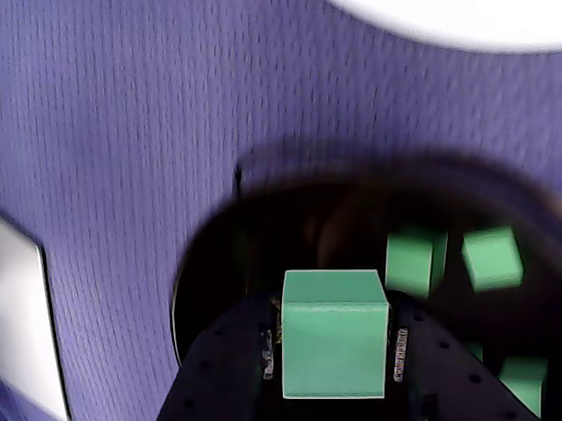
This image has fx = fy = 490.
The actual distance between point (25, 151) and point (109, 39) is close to 4.7 in.
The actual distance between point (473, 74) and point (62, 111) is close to 10.3 in.
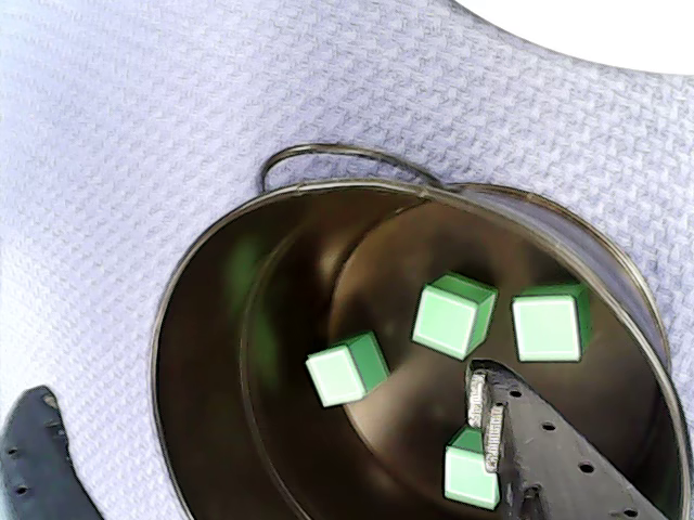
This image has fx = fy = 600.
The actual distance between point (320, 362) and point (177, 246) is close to 3.8 in.
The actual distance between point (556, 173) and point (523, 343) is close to 2.6 in.
